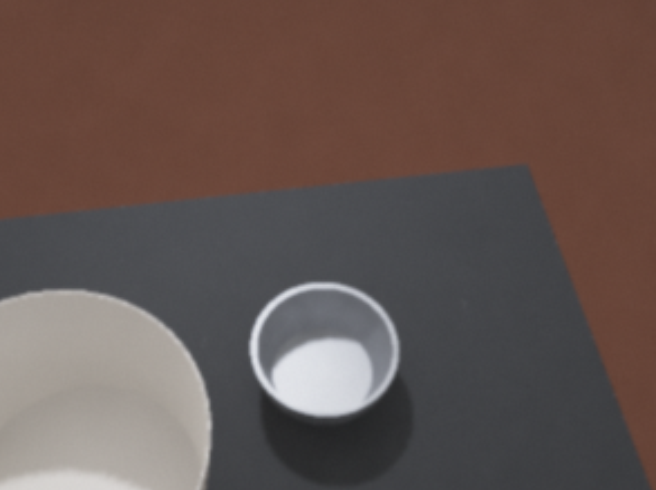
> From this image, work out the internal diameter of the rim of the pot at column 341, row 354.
13 cm
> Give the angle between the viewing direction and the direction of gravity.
34 degrees
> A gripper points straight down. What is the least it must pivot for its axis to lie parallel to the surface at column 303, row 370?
90 degrees
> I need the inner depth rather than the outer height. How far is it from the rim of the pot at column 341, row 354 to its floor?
6 cm
